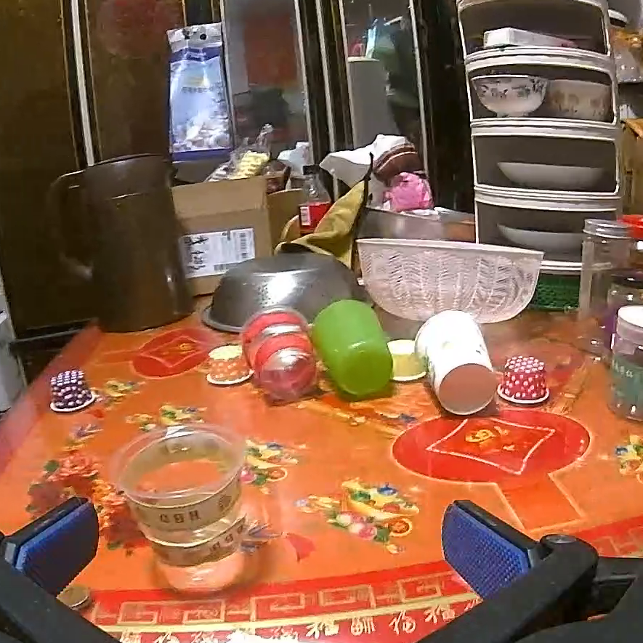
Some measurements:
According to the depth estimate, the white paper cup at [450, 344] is 17.1 in from the camera.
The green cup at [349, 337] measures 2.4 in across.
